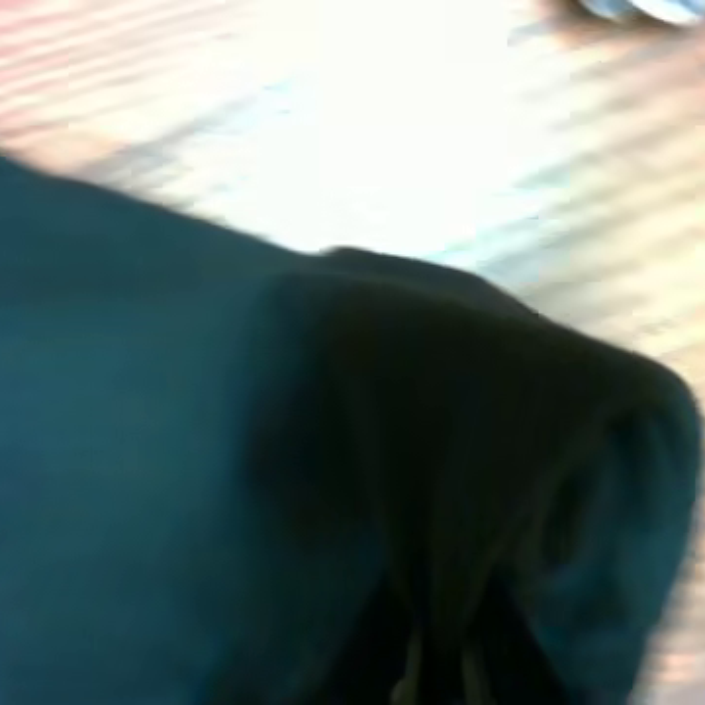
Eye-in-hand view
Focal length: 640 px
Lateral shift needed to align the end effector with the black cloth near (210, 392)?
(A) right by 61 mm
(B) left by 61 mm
(B)
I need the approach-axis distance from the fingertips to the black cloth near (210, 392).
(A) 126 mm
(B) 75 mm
(B)
